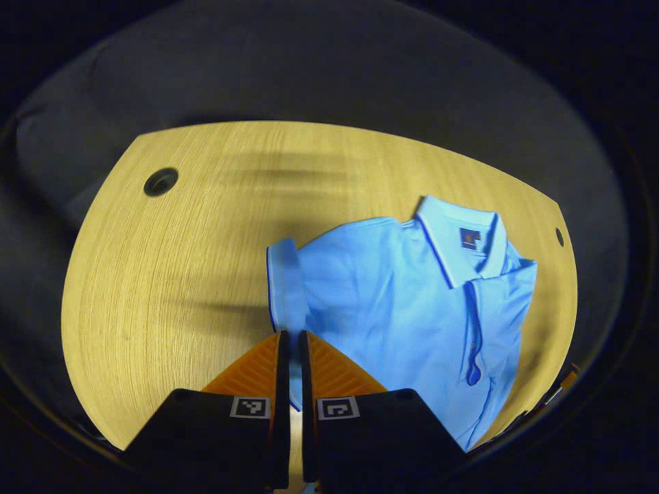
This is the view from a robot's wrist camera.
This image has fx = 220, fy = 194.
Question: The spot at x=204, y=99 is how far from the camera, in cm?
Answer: 23 centimeters

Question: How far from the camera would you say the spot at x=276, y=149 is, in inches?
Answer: 11 inches

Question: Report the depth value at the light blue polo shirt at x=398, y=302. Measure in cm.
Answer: 21 centimeters

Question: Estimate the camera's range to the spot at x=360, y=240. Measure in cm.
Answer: 23 centimeters

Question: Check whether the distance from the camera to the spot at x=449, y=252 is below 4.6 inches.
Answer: Nope

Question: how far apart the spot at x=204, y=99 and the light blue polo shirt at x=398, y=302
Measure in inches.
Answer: 16 inches

